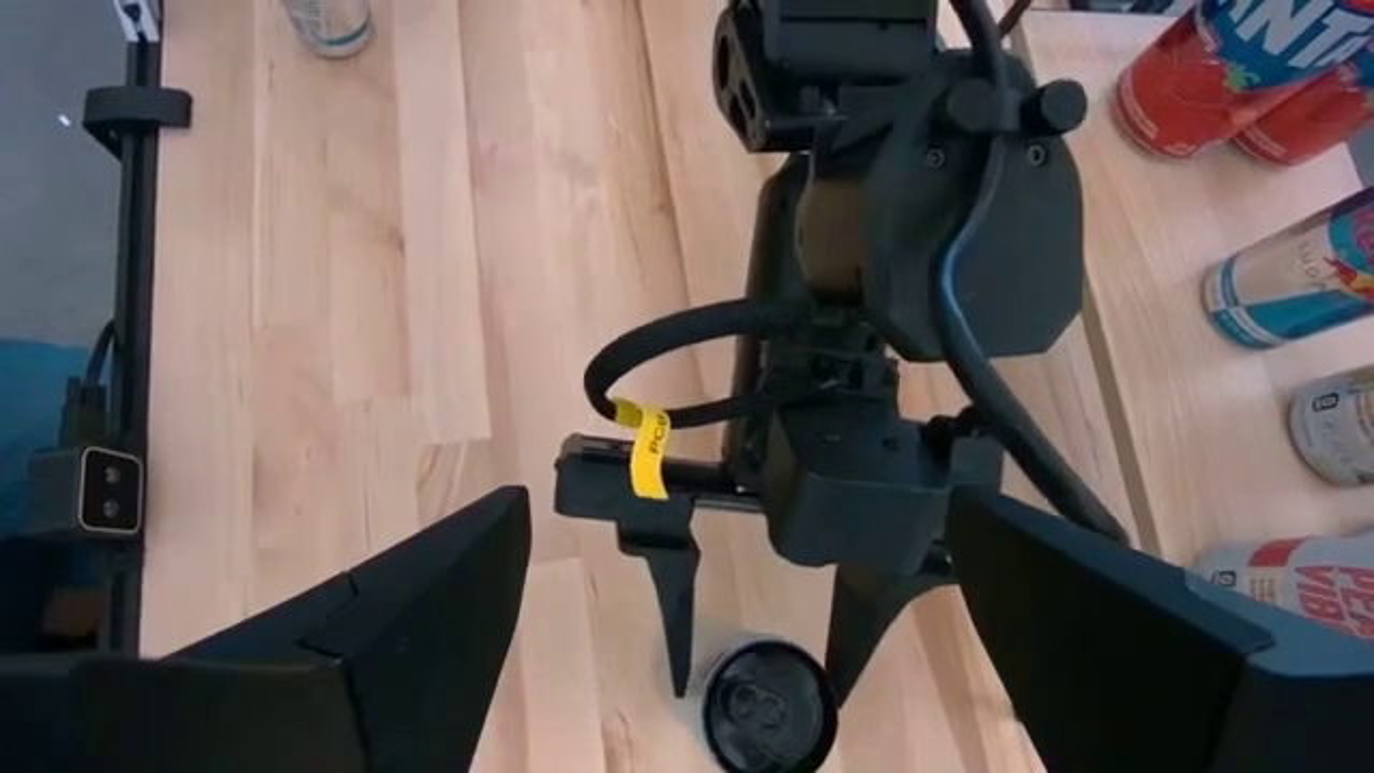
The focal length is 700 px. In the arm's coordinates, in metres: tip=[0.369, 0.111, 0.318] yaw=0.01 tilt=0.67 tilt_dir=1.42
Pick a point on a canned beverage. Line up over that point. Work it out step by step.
Canned beverage: pixel (1334, 404)
Where the gripper would land: (656, 563)
Offset right in the picture: about 0.331 m
Offset up in the picture: about 0.080 m
Picture right, in the arm's axes = (cos(yaw), sin(yaw)) = (cos(0.01), sin(0.01)) = (1.000, 0.010)
Picture up, in the arm's axes = (-sin(yaw), cos(yaw)) = (-0.010, 1.000)
Move = offset right * picture right + offset up * picture up = 0.331 * (1.000, 0.010) + 0.080 * (-0.010, 1.000) = (0.330, 0.083) m
New position = tip + move = (0.369, 0.111) + (0.330, 0.083) = (0.699, 0.194) m
Length of the move = sqrt(0.330^2 + 0.083^2) = 0.340 m
Already lined up (within 0.02 m)? 0.340 >= 0.02, so no
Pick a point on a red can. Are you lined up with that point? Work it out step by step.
Red can: pixel (1319, 117)
Where the gripper would land: (656, 563)
Offset right in the picture: about 0.342 m
Offset up in the picture: about 0.229 m
Picture right, in the arm's axes = (cos(yaw), sin(yaw)) = (cos(0.01), sin(0.01)) = (1.000, 0.010)
Picture up, in the arm's axes = (-sin(yaw), cos(yaw)) = (-0.010, 1.000)
Move = offset right * picture right + offset up * picture up = 0.342 * (1.000, 0.010) + 0.229 * (-0.010, 1.000) = (0.340, 0.232) m
New position = tip + move = (0.369, 0.111) + (0.340, 0.232) = (0.709, 0.343) m
Length of the move = sqrt(0.340^2 + 0.232^2) = 0.412 m
Lined up (within 0.02 m)? 0.412 >= 0.02, so no
